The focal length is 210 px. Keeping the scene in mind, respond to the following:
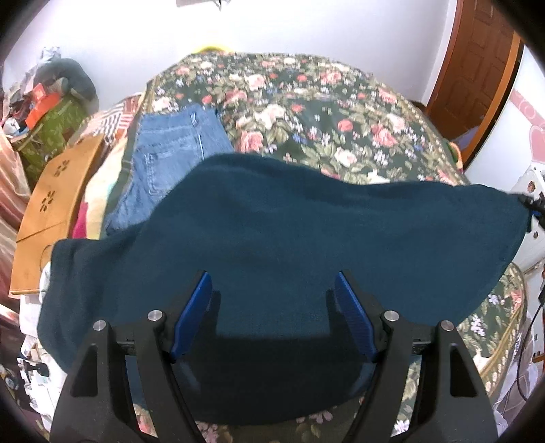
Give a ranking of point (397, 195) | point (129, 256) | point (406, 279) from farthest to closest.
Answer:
1. point (397, 195)
2. point (129, 256)
3. point (406, 279)

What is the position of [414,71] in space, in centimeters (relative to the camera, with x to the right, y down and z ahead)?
(135.8, -144.6, 128.4)

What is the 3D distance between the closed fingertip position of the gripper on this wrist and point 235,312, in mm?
39

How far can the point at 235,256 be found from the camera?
16.0cm

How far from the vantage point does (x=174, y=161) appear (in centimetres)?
32.6

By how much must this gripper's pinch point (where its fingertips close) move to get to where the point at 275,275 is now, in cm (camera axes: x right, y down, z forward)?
(0.2, 0.5, 2.1)

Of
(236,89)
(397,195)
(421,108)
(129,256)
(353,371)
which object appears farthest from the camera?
(421,108)

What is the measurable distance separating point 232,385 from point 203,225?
13.0cm

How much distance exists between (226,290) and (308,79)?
0.543 metres

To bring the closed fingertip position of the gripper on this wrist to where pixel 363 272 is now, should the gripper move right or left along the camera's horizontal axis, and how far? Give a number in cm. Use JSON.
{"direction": "right", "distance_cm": 7.2}

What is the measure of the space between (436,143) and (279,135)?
0.374m

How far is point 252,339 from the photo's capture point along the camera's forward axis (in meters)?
0.122

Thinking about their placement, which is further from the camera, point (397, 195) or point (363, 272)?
point (397, 195)

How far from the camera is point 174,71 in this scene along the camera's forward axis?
46.4cm

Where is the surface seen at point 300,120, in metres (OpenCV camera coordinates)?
(0.043, -0.163, 0.312)

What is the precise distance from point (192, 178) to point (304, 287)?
15.9cm

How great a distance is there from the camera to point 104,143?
0.487 meters

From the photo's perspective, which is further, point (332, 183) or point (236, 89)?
point (236, 89)

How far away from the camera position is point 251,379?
105mm

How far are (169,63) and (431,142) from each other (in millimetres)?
1456

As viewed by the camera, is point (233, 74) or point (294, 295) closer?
point (294, 295)

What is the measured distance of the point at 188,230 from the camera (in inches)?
6.91

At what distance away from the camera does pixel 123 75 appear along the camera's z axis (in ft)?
2.818

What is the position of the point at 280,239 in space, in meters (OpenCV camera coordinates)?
(0.006, 0.015, 0.169)

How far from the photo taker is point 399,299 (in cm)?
13.8

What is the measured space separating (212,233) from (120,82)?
1539 mm

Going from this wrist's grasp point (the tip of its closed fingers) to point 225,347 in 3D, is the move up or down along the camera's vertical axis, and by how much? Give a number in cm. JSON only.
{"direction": "down", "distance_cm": 4.9}
